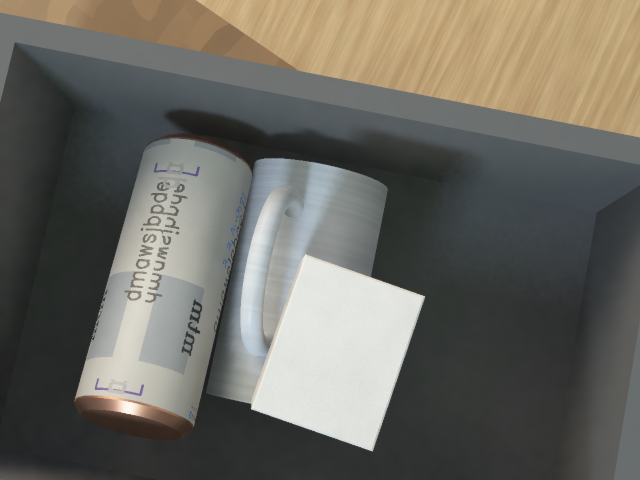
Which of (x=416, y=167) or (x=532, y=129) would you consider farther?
(x=416, y=167)

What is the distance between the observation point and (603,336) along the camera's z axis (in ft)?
1.708

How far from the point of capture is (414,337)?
0.580m

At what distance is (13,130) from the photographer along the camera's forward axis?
501 millimetres

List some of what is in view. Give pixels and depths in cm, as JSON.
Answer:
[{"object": "box", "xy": [337, 352], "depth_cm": 44.6}]

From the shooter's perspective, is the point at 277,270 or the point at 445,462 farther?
the point at 445,462

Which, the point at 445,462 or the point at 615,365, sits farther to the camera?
the point at 445,462

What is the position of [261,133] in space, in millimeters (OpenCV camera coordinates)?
(-29, -53, 561)

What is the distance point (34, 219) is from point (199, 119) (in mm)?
96

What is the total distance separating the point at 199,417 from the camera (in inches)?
22.62

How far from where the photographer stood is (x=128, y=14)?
1.985ft

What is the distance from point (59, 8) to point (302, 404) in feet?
0.920

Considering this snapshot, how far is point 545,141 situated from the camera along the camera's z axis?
47.4 cm

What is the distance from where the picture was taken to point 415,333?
580 millimetres

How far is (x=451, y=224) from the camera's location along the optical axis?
0.587 m

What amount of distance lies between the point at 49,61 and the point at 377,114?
5.81 inches

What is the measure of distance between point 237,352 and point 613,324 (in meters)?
0.170

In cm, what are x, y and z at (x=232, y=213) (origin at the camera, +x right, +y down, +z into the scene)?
(-4.0, -1.2, 52.4)
